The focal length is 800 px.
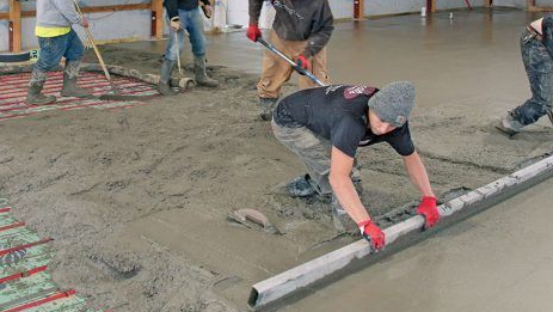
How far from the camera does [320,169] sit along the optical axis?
447cm

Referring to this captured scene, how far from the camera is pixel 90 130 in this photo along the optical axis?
6.41 m

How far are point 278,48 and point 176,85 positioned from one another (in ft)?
6.44

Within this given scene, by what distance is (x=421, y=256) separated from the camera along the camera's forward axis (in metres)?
4.01

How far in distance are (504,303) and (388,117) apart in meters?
0.97

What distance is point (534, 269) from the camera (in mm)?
3813

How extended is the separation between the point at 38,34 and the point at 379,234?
4831 millimetres

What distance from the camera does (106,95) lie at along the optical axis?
7856mm

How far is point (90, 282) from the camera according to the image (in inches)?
155

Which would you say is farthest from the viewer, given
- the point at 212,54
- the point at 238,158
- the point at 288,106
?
the point at 212,54

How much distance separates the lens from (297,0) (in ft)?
20.6

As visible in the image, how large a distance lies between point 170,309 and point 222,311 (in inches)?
10.3

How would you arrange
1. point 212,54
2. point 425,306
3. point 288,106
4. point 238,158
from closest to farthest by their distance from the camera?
point 425,306 → point 288,106 → point 238,158 → point 212,54

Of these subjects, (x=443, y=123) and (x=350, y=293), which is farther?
(x=443, y=123)

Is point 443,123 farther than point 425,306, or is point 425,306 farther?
point 443,123

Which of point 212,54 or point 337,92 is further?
point 212,54

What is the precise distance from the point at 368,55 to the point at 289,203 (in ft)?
19.6

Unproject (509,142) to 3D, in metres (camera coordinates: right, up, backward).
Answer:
(1.78, 0.10, -6.01)

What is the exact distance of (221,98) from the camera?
25.4 feet

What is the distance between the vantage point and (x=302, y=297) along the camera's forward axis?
3610 mm

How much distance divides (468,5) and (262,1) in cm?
1127

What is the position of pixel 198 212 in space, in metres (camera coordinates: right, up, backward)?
(-0.45, -0.33, -4.66)

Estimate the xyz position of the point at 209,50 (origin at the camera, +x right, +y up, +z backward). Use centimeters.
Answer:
(-92, 145, -1105)
